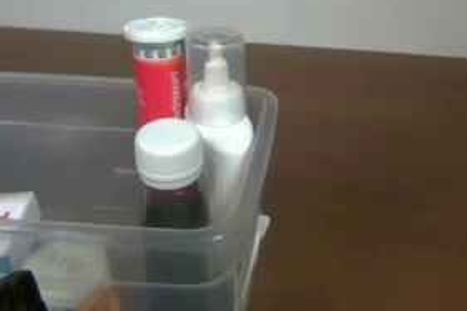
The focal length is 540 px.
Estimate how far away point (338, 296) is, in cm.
31.5
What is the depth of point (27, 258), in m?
0.239
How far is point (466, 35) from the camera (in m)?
0.605
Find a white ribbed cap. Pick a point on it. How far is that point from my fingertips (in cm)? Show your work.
Where the fingertips would meet: at (299, 301), depth ~ 9.5 cm
White ribbed cap: at (152, 30), depth ~ 29.0 cm
Forward = object depth - fingertip depth = 29.0 - 9.5 = 19.5 cm
Right of the fingertips ~ -8.0 cm
Down from the fingertips ~ -7.4 cm
Total distance = sqrt(forward**2 + right**2 + down**2) = sqrt(19.5**2 + (-8.0)**2 + (-7.4)**2) = 22.3 cm
